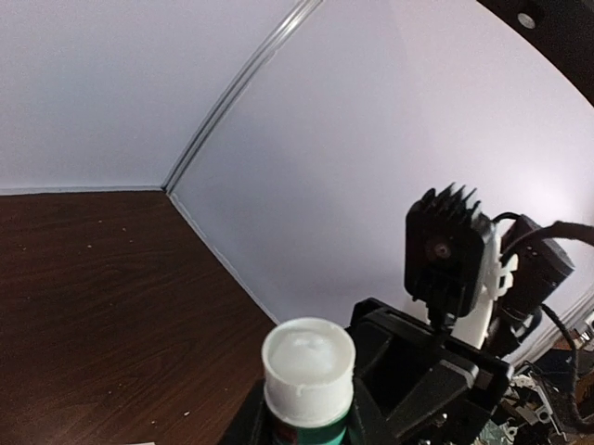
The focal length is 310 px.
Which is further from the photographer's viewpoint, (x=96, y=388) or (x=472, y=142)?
(x=472, y=142)

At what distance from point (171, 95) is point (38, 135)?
322mm

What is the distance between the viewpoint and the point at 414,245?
0.426 feet

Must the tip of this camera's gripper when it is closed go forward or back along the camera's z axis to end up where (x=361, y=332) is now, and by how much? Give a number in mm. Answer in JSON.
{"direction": "forward", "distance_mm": 62}

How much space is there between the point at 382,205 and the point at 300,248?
229 millimetres

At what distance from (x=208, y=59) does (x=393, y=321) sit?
72.3cm

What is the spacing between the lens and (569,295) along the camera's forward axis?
541 mm

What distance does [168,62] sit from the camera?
1.850 ft

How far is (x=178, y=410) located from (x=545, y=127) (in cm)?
91.5

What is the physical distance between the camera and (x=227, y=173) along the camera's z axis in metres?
0.828

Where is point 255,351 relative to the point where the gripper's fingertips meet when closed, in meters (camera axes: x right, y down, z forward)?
(-0.106, 0.202, 0.533)

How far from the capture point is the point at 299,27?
0.718 meters

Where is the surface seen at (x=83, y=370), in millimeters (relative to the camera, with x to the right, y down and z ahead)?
(-315, 197, 338)

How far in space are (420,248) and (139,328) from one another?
50.1cm

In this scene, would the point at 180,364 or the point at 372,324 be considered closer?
the point at 372,324

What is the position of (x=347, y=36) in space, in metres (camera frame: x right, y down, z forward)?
(0.107, -0.492, 0.679)

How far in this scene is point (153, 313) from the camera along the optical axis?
20.28 inches

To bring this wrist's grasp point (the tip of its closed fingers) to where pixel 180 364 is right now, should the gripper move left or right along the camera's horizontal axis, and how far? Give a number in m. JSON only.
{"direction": "left", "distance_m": 0.215}

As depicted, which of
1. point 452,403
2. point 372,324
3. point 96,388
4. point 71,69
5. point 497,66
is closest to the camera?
point 452,403

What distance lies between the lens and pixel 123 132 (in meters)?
0.610

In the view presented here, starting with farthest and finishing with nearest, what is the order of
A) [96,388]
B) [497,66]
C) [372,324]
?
[497,66]
[96,388]
[372,324]

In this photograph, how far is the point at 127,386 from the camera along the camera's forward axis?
14.68 inches

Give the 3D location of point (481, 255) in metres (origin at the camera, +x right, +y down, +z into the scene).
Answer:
(0.069, 0.009, 0.109)

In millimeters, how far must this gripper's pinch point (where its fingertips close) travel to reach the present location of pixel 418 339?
78

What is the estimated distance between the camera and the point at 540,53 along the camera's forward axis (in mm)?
518

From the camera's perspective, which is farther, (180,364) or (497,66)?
(497,66)

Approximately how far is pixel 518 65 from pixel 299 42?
0.557 meters
